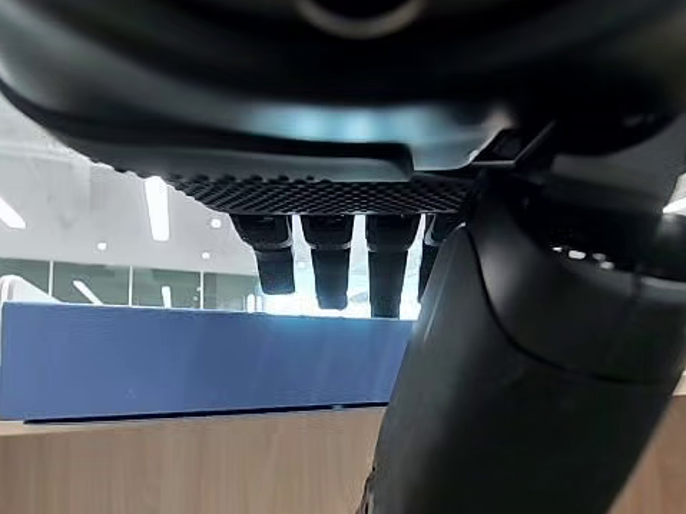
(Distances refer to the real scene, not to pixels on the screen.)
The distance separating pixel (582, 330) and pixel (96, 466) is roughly 47.8 centimeters.
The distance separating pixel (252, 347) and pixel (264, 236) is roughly 3.9 centimeters.
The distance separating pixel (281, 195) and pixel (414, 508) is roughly 6.1 centimeters.
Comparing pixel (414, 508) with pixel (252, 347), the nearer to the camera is pixel (414, 508).
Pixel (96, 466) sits 40.6 centimeters from the camera.
